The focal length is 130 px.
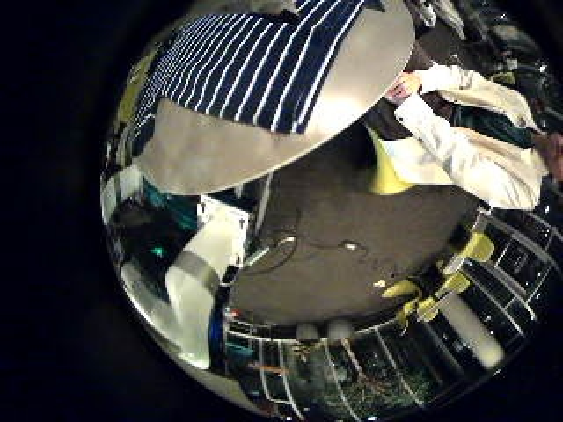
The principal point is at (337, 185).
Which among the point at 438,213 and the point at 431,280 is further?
the point at 431,280

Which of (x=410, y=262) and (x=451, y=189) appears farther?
(x=410, y=262)

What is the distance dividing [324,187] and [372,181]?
1.382 ft

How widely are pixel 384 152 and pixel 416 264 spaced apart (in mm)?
2140

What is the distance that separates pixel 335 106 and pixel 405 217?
4.689ft

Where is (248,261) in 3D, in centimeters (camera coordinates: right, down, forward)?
(-37.6, 31.9, 44.4)

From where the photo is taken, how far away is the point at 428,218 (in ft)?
4.736

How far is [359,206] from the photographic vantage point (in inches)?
44.48

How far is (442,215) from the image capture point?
1.517m

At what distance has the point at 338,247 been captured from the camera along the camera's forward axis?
1222mm

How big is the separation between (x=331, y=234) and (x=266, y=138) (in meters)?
1.112

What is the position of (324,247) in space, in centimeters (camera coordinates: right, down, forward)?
(-12.6, 58.2, 118.4)

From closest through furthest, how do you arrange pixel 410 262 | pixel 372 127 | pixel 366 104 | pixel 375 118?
pixel 366 104 < pixel 375 118 < pixel 372 127 < pixel 410 262

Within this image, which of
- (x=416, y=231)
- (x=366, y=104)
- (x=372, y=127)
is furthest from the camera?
(x=416, y=231)

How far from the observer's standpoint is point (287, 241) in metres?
1.078

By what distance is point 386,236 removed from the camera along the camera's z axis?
1331mm

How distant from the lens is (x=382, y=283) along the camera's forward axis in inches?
63.65

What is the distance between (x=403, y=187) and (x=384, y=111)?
38.0 cm

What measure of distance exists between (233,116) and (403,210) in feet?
4.766

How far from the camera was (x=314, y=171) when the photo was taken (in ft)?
3.106

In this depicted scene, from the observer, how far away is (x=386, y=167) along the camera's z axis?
1.899 feet

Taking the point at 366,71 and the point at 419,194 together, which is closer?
the point at 366,71

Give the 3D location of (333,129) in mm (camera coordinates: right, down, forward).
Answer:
(-7, -86, 190)
